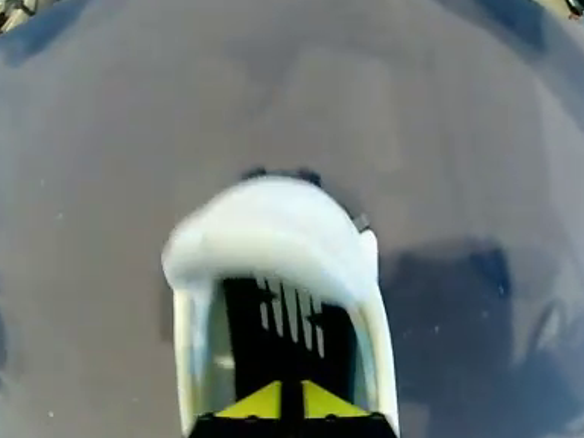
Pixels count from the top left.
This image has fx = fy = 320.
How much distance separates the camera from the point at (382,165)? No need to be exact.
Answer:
In this image, the depth of the point at (382,165) is roughly 18 centimeters.
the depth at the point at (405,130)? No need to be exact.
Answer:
The distance between the lens and the point at (405,130) is 19 centimeters.
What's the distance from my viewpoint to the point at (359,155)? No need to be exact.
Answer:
The point at (359,155) sits 18 centimeters from the camera.
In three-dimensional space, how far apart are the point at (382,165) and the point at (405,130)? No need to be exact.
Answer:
The direct distance between the point at (382,165) and the point at (405,130) works out to 3 centimeters.
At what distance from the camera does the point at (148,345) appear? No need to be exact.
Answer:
Along the camera's viewing axis, the point at (148,345) is 18 centimeters out.
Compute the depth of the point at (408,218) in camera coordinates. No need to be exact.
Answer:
The camera's distance to the point at (408,218) comes out to 18 centimeters.
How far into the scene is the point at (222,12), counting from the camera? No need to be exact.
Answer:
The point at (222,12) sits 20 centimeters from the camera.
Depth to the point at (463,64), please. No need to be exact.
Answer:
Measured from the camera, the point at (463,64) is 19 centimeters away.
